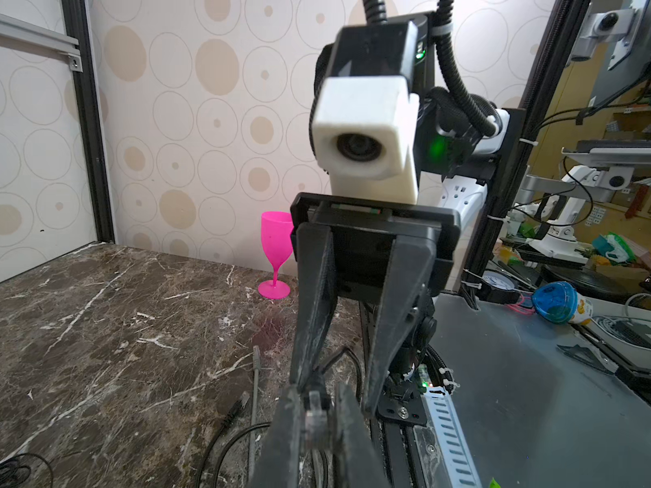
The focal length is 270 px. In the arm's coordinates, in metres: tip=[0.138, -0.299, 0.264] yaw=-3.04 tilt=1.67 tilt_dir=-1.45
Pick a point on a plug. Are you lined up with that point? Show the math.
Plug: pixel (315, 411)
Going straight down, the gripper lands at: (313, 401)
Offset right in the picture: about 0.000 m
Offset up in the picture: about -0.007 m
Picture right, in the arm's axes = (cos(yaw), sin(yaw)) = (cos(-3.04), sin(-3.04)) = (-0.995, -0.101)
Picture up, in the arm's axes = (-sin(yaw), cos(yaw)) = (0.101, -0.995)
Move = offset right * picture right + offset up * picture up = 0.000 * (-0.995, -0.101) + (-0.007) * (0.101, -0.995) = (-0.001, 0.007) m
Target = tip + move = (0.138, -0.299) + (-0.001, 0.007) = (0.137, -0.292) m
Length of the move = sqrt((-0.001)^2 + 0.007^2) = 0.007 m
Lined up (within 0.02 m)? 0.007 < 0.02, so yes
